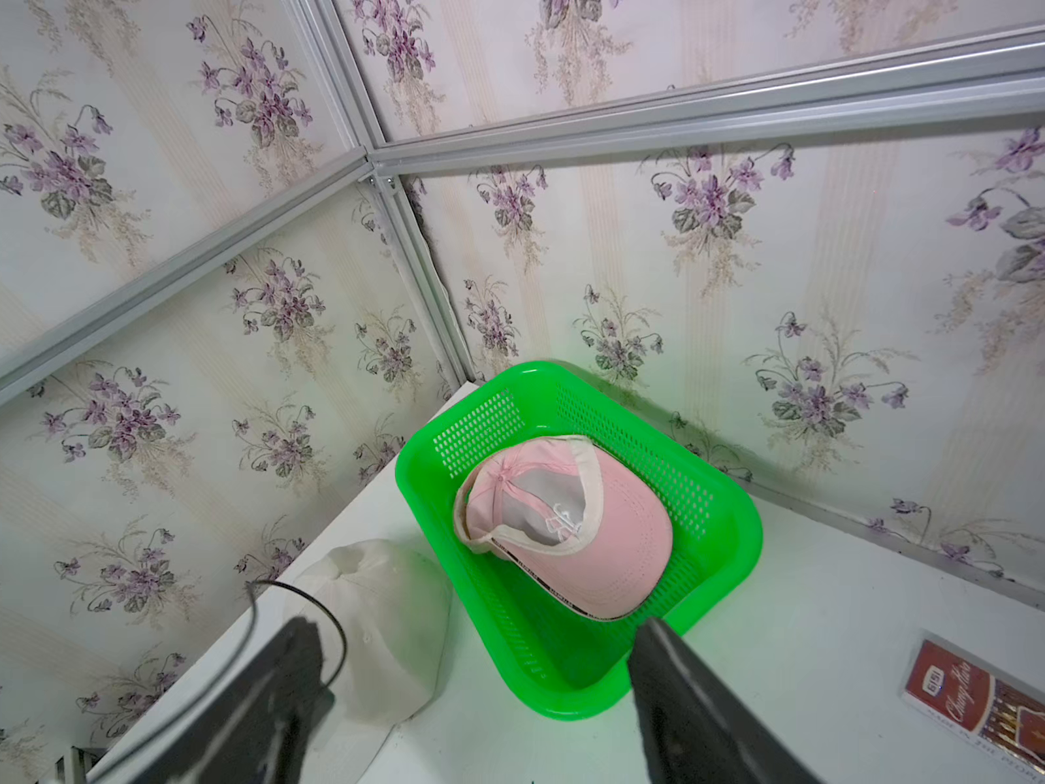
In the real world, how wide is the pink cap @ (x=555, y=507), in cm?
16.8 centimetres

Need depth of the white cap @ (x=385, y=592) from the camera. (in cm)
44.3 centimetres

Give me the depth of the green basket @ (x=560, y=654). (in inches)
17.5 inches

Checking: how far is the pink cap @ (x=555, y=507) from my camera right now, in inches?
21.4 inches

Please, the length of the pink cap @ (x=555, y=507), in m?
0.246 metres

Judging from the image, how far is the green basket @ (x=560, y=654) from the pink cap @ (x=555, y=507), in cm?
15.2 centimetres

